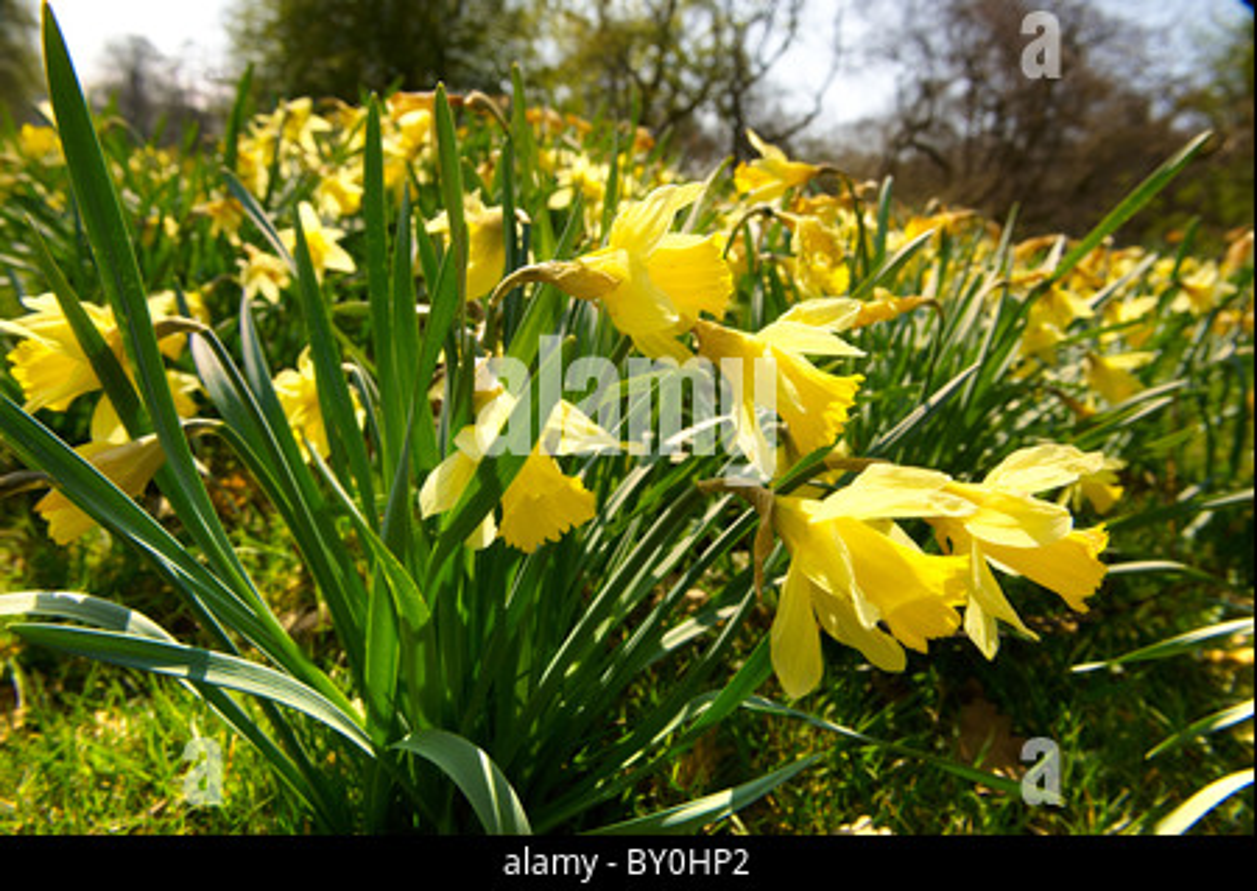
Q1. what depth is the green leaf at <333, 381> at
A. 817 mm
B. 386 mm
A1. B.

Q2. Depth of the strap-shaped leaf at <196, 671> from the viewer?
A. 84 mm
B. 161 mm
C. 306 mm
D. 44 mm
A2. C.

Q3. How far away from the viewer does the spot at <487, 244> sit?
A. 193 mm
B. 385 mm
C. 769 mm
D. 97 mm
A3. B.

